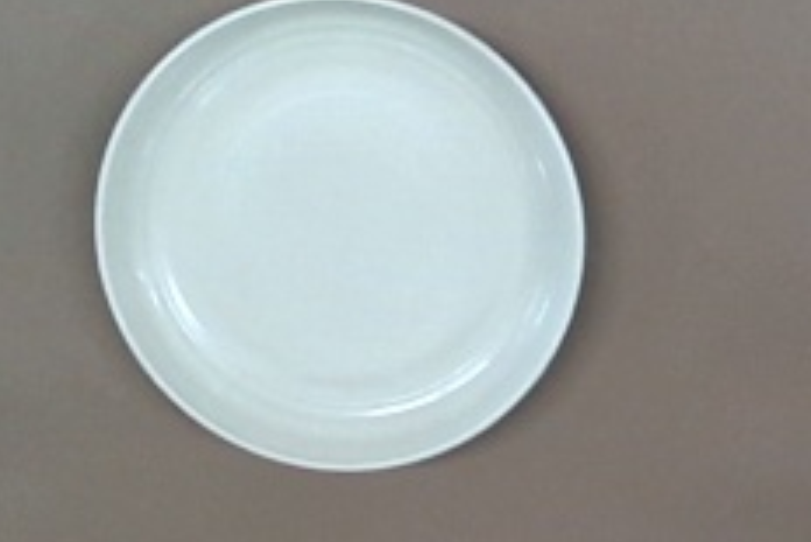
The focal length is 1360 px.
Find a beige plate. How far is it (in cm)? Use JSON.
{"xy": [340, 229], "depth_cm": 57.2}
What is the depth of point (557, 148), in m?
0.542
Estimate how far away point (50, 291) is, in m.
0.584
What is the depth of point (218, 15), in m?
0.553
